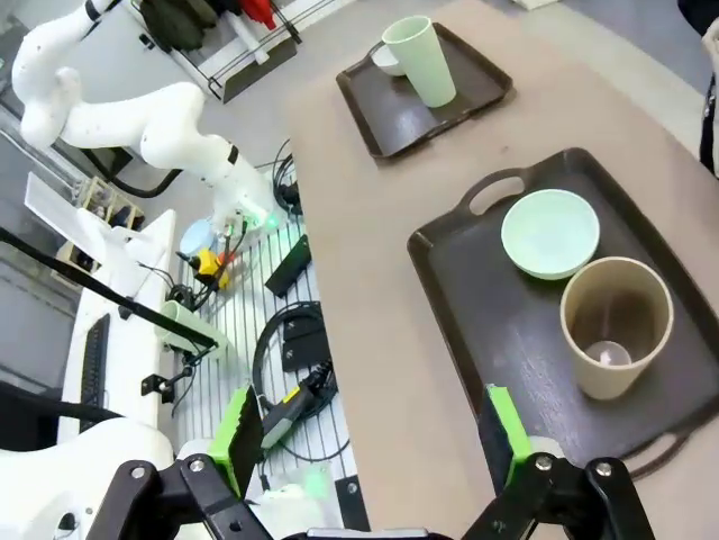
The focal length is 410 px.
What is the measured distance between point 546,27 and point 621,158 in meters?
2.164

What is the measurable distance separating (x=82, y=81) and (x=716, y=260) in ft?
15.294

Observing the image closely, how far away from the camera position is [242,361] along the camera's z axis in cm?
83.8

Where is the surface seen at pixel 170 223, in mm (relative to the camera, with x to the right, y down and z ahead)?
(-622, -180, 1199)

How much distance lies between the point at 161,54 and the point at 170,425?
155.34 inches

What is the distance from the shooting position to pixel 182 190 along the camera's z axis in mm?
3133

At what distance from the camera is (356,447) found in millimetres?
474

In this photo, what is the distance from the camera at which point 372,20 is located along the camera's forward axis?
9.941ft

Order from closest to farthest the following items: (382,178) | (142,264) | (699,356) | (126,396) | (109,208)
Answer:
(699,356) → (382,178) → (126,396) → (142,264) → (109,208)

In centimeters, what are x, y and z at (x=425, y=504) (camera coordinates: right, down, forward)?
(6.8, 24.9, 40.1)

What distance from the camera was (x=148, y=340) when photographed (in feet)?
3.137

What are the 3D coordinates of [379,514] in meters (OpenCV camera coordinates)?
(0.017, 0.272, 0.419)

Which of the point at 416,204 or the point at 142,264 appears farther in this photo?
the point at 142,264

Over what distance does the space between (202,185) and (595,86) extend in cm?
297.3

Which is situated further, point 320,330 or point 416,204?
point 320,330

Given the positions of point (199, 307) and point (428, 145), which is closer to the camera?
point (428, 145)

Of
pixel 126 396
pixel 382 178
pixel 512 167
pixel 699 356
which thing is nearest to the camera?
pixel 699 356

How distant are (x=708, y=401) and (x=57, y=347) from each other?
3.504 metres

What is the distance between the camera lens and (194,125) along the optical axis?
31.76 inches

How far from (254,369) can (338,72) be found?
752mm

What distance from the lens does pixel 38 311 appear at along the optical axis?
2.454 meters

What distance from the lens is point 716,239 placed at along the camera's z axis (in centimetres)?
36.0

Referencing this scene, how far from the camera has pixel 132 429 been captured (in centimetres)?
37.3
